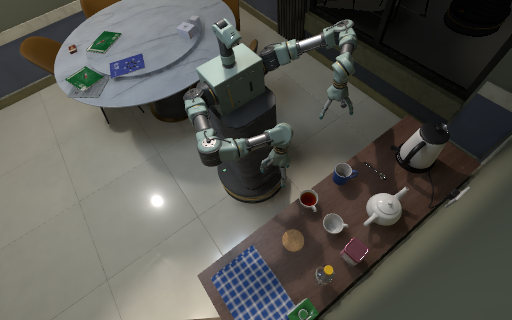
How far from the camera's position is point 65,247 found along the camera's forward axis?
82.93 inches

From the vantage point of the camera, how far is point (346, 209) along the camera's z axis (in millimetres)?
1218

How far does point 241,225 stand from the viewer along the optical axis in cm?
204.8

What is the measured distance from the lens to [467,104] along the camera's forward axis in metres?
1.848

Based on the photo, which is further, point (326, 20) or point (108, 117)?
point (108, 117)

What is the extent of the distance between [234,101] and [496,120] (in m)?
1.810

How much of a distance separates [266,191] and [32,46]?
7.634 feet

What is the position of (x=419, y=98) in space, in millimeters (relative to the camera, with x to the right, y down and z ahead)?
(1350, -508, 2121)

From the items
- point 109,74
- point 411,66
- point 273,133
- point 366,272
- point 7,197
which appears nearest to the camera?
point 273,133

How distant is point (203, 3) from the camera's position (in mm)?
2365

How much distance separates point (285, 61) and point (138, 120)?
2035mm

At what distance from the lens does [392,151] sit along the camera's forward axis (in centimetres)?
134.8

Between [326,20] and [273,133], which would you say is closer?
[273,133]

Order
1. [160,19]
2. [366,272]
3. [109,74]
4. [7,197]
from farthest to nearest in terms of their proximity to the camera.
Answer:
[7,197] > [160,19] > [109,74] > [366,272]

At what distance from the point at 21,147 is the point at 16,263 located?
1284mm

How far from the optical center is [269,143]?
962 millimetres

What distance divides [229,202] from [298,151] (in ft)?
2.531

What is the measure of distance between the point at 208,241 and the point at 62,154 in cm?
184.1

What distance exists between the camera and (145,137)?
102.91 inches

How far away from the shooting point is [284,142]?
0.971 m

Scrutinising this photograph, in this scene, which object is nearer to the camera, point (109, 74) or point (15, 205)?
point (109, 74)

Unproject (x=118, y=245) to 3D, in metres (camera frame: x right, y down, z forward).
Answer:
(-1.108, 0.689, 2.069)

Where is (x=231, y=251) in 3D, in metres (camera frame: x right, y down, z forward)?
(-0.112, 0.418, 1.174)
